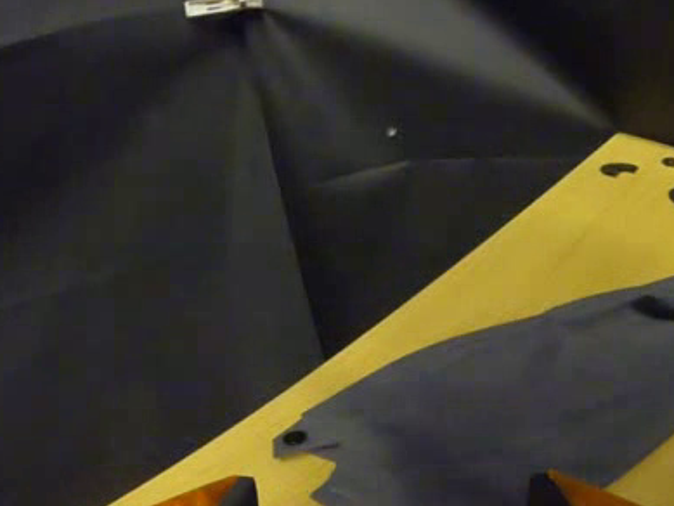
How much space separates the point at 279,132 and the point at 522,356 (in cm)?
46.6

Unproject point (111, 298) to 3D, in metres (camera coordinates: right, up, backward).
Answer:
(-0.275, -0.063, -0.634)

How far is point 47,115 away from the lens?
525mm

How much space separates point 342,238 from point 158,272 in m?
0.260

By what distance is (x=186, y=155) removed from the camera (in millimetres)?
638

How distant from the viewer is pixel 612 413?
1.007ft

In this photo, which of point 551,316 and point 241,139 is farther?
point 241,139

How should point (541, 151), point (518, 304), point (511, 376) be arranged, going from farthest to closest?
point (541, 151)
point (518, 304)
point (511, 376)

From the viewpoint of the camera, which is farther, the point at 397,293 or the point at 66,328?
the point at 397,293

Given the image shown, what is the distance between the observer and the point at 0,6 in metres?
0.448

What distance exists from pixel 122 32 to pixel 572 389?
1.920 ft

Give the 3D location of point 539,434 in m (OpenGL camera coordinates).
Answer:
(0.120, -0.126, -0.303)

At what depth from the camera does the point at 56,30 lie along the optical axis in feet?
1.625

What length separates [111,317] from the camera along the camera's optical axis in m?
0.640

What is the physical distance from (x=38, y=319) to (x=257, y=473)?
0.410m

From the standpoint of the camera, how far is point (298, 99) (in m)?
0.686

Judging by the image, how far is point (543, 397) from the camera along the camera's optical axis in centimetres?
32.7

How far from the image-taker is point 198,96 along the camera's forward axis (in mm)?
622

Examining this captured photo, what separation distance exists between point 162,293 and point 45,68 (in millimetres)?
337

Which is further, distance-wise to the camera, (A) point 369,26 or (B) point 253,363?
(B) point 253,363

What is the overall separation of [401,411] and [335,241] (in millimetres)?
462

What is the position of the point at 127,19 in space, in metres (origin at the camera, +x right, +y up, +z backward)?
(-0.240, 0.290, -0.538)

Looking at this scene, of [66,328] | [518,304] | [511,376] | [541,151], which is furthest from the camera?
[541,151]
